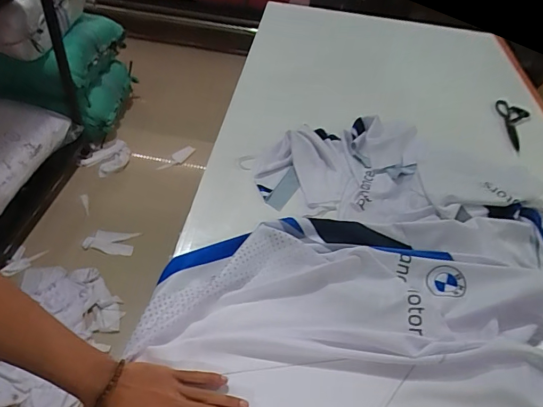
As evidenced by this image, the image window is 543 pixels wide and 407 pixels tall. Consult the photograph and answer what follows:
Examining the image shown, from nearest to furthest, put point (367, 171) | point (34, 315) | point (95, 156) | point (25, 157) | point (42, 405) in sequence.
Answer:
point (34, 315) → point (367, 171) → point (42, 405) → point (25, 157) → point (95, 156)

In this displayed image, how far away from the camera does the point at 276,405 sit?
0.501 meters

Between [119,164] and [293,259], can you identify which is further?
[119,164]

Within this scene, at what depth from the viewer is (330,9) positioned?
152.0 cm

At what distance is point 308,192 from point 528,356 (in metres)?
0.398

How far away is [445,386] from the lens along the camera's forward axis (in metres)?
0.522

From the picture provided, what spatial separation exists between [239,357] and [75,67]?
188.1 centimetres

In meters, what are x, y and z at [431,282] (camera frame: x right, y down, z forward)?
(0.239, 0.118, 0.626)

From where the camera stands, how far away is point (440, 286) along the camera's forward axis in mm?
623

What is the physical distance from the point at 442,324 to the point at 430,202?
20.4 centimetres

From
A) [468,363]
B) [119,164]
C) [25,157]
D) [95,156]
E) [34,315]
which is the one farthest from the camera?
[95,156]

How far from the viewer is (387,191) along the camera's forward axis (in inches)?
29.21

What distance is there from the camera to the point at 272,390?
0.511 m

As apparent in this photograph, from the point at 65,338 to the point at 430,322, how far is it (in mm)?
463

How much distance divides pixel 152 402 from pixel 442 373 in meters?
0.356

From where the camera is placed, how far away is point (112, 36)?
7.222ft

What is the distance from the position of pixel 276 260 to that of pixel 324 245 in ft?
0.278

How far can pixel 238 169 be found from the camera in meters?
0.792

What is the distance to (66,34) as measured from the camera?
1.982 m

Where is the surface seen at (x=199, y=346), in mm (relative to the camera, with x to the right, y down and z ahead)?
(-94, 186, 526)

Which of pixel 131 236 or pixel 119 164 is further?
pixel 119 164

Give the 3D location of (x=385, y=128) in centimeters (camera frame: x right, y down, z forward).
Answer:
(22.7, -15.0, 83.7)

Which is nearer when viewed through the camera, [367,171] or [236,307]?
[236,307]
